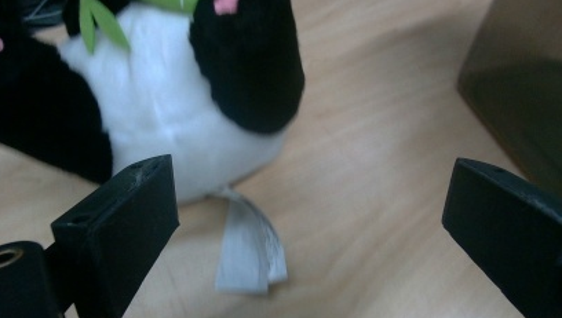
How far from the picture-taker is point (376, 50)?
0.29 metres

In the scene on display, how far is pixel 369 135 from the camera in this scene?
0.773 ft

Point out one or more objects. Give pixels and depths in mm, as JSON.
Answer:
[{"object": "panda", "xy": [177, 106], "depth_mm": 151}]

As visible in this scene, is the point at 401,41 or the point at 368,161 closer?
the point at 368,161

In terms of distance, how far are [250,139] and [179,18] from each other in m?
0.07

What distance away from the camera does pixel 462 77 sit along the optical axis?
26.1 centimetres

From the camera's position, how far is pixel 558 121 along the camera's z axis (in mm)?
227

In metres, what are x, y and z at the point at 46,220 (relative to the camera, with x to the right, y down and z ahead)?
(-0.158, 0.042, 0.200)

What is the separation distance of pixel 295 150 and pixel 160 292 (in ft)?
0.42

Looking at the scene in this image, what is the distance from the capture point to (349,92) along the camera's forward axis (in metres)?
0.26

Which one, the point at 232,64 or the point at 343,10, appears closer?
the point at 232,64

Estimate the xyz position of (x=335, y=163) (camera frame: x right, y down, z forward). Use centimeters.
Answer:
(4.0, 0.3, 22.2)

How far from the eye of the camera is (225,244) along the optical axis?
0.620 feet

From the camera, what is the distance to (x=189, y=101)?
15.1 cm

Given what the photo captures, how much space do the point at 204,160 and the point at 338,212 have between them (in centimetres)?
9.5

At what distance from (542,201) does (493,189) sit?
1.0 cm

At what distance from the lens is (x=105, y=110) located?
0.15 meters

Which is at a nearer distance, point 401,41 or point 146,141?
point 146,141
